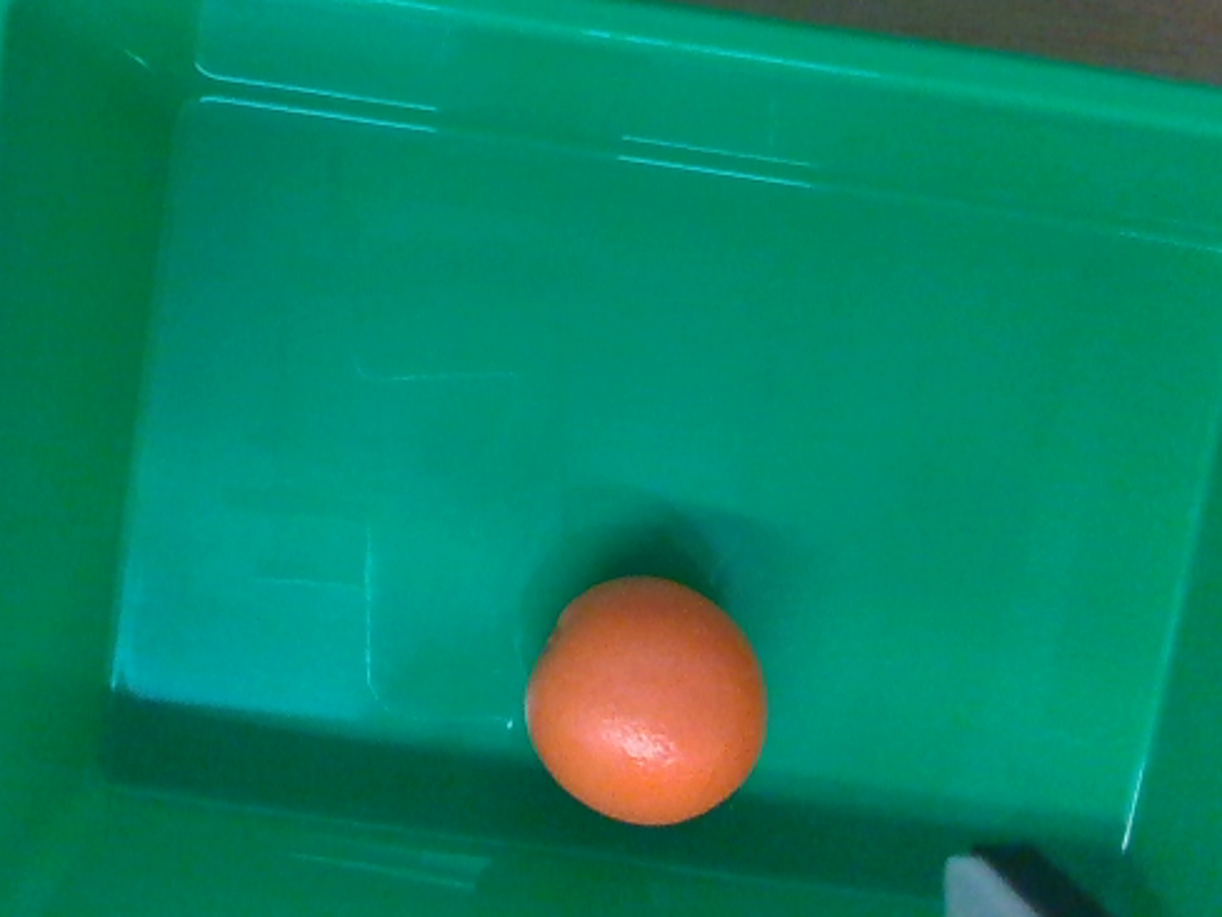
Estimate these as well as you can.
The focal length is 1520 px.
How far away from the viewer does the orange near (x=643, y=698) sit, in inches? Somewhere near 17.0 inches.
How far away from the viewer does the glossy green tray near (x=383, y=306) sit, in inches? Somewhere near 19.0 inches.
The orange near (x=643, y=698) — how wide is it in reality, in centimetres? 6.8 centimetres, roughly.
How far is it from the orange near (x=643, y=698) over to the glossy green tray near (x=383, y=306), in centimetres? Around 14.5 centimetres.
